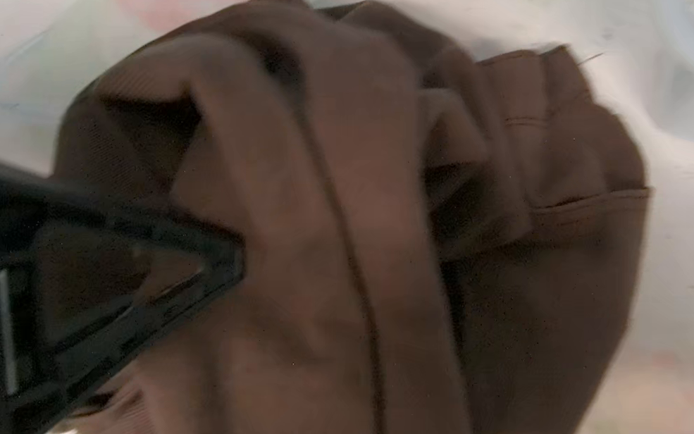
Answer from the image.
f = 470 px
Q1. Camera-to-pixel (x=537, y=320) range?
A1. 20.3cm

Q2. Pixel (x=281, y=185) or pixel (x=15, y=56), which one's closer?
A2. pixel (x=281, y=185)

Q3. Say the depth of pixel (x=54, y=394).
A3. 12.0cm

